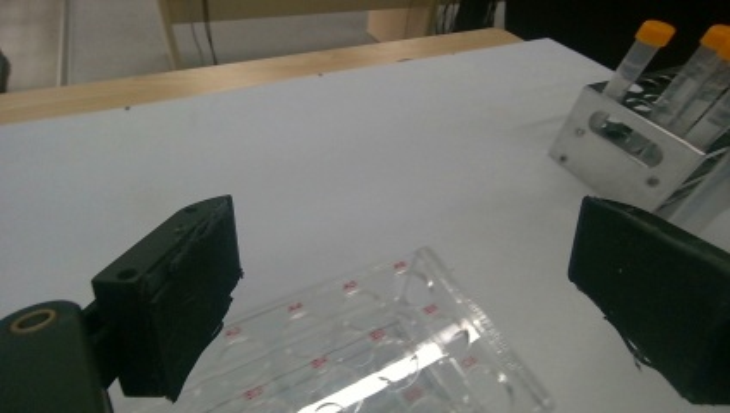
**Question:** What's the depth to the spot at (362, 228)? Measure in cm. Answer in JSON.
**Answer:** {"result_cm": 27.3}

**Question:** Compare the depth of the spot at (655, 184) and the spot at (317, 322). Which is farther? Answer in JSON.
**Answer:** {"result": "spot at (655, 184)"}

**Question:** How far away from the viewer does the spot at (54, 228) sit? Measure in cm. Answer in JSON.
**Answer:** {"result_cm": 24.6}

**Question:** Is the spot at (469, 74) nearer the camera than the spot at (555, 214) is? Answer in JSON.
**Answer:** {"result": false}

